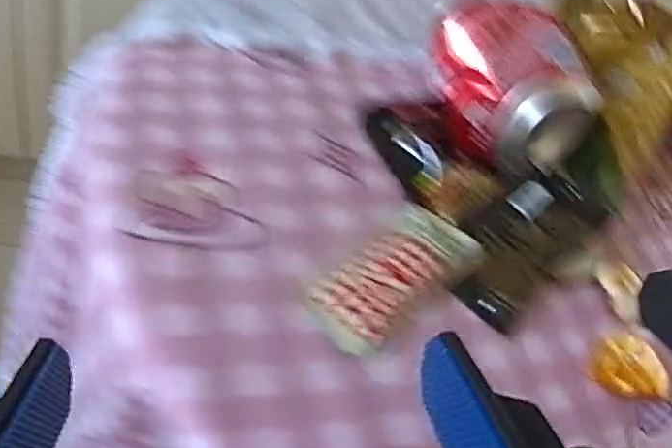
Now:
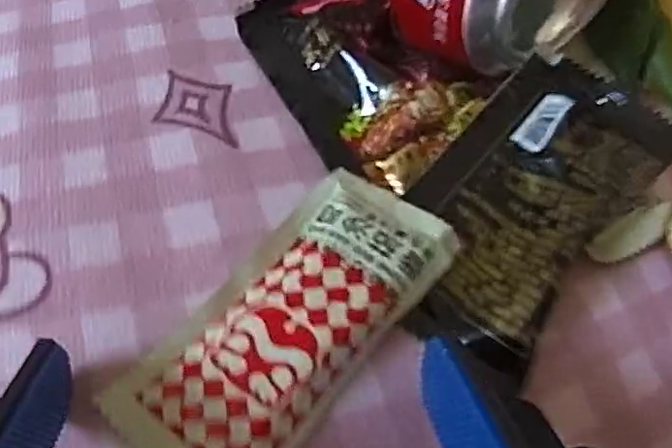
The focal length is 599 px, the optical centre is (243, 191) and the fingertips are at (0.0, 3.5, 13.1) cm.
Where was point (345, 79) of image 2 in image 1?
[422, 157]
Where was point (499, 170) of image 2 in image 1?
[505, 221]
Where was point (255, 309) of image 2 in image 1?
[378, 261]
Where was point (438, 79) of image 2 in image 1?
[477, 168]
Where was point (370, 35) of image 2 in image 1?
[439, 137]
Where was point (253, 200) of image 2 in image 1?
[372, 210]
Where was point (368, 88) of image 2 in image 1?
[436, 165]
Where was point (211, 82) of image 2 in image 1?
[344, 145]
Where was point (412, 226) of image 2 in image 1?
[459, 239]
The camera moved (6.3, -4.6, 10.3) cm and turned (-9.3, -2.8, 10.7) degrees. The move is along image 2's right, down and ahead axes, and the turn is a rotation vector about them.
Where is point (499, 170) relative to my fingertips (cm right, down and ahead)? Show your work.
In image 1: (505, 221)
Lens distortion: significant, but it mostly cancels in the depth
Corrected for the turn = (505, 221) rotated by (9.3, 2.8, -10.7) degrees = (536, 70)
Shift in y = 70 - 170 = -100 px
Pixels from centre = 70 - 191 = -121 px
Depth = (focal length * move down - pixels from centre * move ahead) / shift = (599 * (-4.6) - (-121) * 10.3) / (-100) = (-2755.4 - (-1246.3)) / (-100) = -1509.1 / (-100) = 15.1 cm
Right of the camera: about 6.9 cm
Down from the camera: about -0.6 cm
Offset = (right, down, depth) - fingertips = (6.9, -0.6, 15.1) - (0.0, 3.5, 13.1) = (6.9, -4.1, 2.0) cm
Would closing now pinch that exact spot? no
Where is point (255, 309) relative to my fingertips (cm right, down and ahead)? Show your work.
In image 1: (378, 261)
Lens distortion: small
Corrected for the turn = (378, 261) rotated by (9.3, 2.8, -10.7) degrees = (410, 135)
Shift in y = 135 - 309 = -174 px
Pixels from centre = 135 - 191 = -56 px
Depth = (focal length * move down - pixels from centre * move ahead) / shift = (599 * (-4.6) - (-56) * 10.3) / (-174) = (-2755.4 - (-576.8)) / (-174) = -2178.6 / (-174) = 12.5 cm
Right of the camera = (x - centre x) * depth / focal length = (255 - 243) * 12.5 / 599 = 0.3 cm
Down from the camera = (y - centre y) * depth / focal length = (309 - 191) * 12.5 / 599 = 2.5 cm
Offset = (right, down, depth) - fingertips = (0.3, 2.5, 12.5) - (0.0, 3.5, 13.1) = (0.3, -1.0, -0.6) cm
Would closing now pinch that exact spot? maybe
